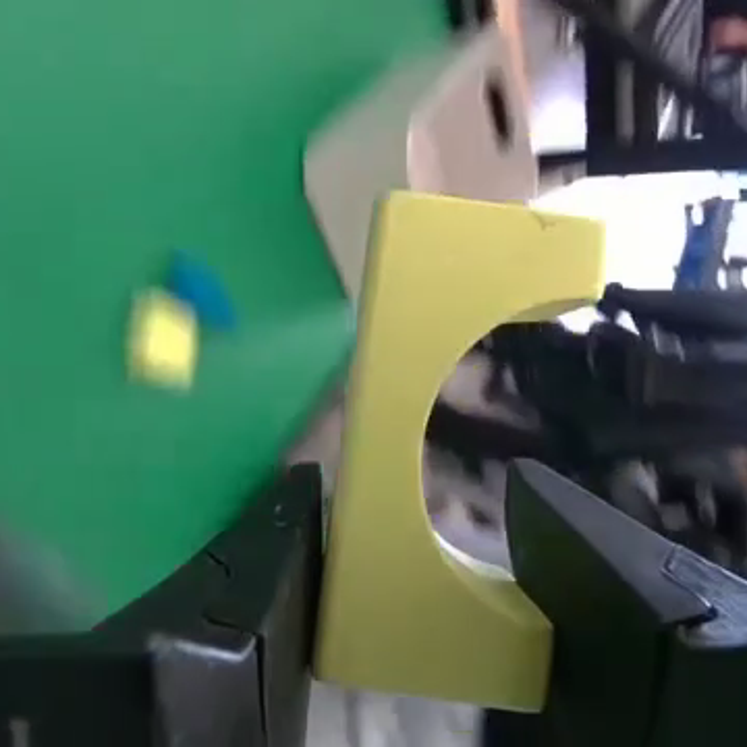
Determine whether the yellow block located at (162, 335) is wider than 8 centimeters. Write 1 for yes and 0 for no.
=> 0
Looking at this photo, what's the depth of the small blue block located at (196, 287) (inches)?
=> Approximately 13.7 inches
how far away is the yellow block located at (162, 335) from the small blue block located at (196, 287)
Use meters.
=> Approximately 0.034 meters
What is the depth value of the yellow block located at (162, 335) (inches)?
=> Approximately 13.0 inches
